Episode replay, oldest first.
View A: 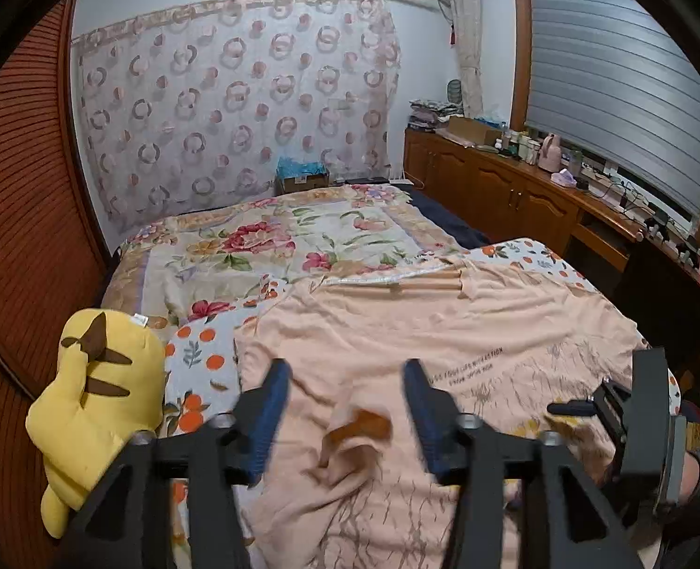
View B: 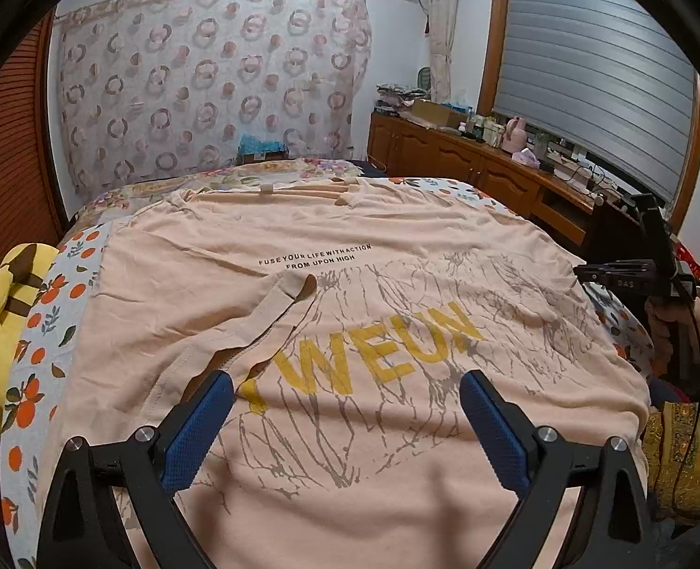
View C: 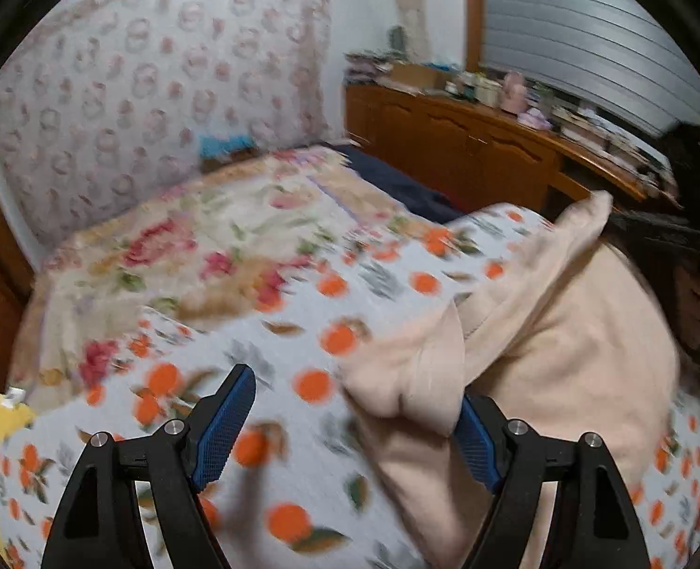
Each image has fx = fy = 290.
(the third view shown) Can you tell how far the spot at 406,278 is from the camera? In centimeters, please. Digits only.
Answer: 19.7
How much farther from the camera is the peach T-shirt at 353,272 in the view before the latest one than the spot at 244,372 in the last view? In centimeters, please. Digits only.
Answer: 13.2
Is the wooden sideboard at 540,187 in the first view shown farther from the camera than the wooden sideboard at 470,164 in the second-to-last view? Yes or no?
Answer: no
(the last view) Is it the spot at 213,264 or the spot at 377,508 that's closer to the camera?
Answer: spot at 377,508
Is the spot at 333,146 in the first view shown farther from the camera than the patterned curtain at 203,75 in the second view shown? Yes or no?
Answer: yes
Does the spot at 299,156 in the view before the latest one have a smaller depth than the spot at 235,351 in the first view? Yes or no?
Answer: no
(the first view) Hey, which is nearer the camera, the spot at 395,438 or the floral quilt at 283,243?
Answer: spot at 395,438
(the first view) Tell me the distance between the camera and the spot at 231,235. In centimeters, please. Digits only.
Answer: 105.0
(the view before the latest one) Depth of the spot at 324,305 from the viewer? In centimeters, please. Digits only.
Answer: 20.4
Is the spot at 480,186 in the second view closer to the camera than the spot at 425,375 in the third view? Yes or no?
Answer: no
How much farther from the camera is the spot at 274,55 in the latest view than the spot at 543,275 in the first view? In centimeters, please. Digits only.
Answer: 89.4
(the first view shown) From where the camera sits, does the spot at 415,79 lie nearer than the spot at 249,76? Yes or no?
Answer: no
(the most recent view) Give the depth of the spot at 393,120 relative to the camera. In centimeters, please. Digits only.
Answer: 149.3
